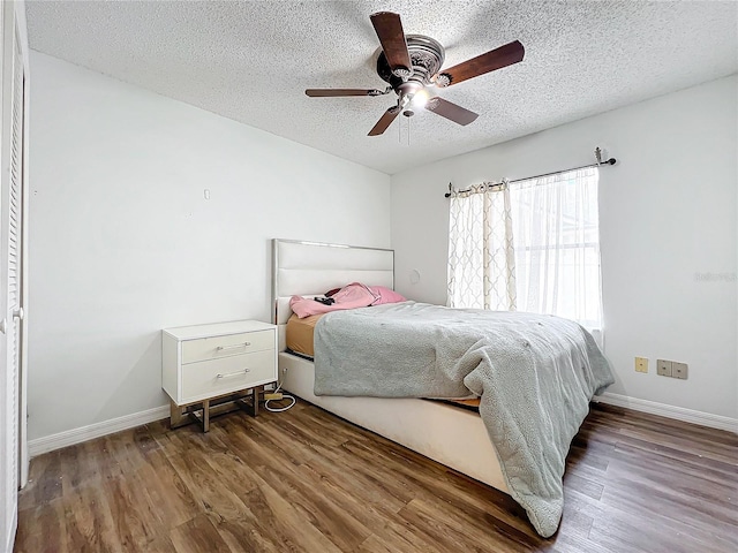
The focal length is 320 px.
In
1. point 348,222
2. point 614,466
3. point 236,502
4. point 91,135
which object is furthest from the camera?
point 348,222

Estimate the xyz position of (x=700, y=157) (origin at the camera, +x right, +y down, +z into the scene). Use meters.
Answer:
(2.31, -0.83, 2.27)

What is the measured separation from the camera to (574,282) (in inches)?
110

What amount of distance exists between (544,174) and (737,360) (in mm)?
1881

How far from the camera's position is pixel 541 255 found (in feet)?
9.73

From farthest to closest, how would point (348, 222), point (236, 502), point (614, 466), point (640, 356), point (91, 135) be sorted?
point (348, 222) > point (640, 356) > point (91, 135) > point (614, 466) > point (236, 502)

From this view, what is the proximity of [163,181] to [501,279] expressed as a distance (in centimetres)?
302

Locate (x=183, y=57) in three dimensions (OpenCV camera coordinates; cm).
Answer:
(-113, -134, 198)

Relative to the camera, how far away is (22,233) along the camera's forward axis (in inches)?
63.7

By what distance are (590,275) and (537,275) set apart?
41 centimetres

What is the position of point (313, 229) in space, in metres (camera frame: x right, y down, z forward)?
(-0.58, -0.48, 3.36)

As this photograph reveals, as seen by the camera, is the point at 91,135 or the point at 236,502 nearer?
the point at 236,502

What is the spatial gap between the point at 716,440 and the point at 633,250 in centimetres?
133

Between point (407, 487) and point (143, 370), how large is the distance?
1.94 meters

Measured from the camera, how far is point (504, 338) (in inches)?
65.2

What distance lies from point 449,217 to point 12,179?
333cm

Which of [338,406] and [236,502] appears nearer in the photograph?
[236,502]

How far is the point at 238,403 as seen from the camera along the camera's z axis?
8.51 ft

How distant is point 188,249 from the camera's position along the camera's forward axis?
2498mm

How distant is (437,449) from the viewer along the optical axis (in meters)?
1.79

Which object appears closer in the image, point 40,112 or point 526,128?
point 40,112

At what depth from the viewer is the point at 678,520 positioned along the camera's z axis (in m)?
1.37

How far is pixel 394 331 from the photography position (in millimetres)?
2066
